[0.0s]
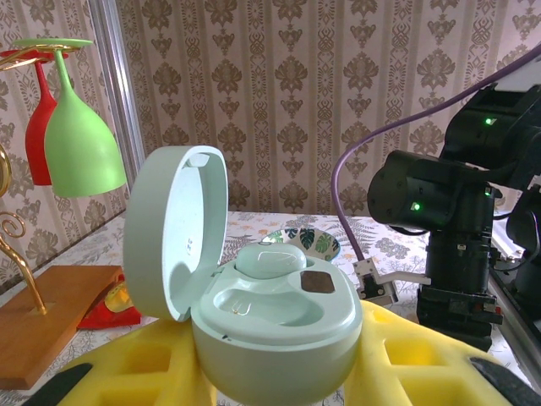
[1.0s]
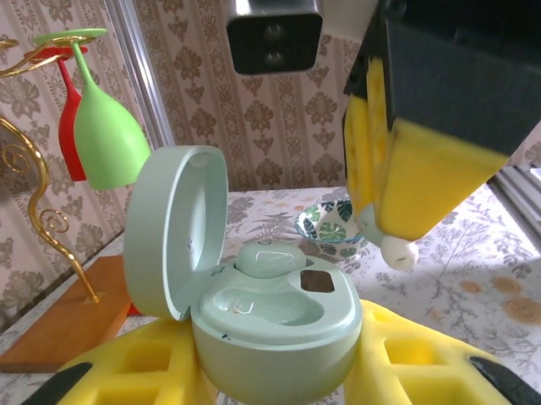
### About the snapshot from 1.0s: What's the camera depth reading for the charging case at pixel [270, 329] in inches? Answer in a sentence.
From where the picture was taken, the charging case at pixel [270, 329] is about 2.4 inches away.

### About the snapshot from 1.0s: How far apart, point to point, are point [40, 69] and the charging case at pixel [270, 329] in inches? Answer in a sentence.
The direct distance between point [40, 69] and the charging case at pixel [270, 329] works out to 26.3 inches.

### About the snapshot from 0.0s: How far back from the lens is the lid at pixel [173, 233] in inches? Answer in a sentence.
The estimated depth of the lid at pixel [173, 233] from the camera is 3.4 inches.

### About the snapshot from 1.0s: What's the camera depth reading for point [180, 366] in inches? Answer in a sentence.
The scene depth at point [180, 366] is 2.4 inches.

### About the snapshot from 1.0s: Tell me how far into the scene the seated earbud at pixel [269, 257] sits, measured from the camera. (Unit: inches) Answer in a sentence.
Judging by eye, the seated earbud at pixel [269, 257] is 3.6 inches from the camera.

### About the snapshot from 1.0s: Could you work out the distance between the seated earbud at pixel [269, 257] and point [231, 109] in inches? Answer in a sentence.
The Euclidean distance from the seated earbud at pixel [269, 257] to point [231, 109] measures 27.8 inches.

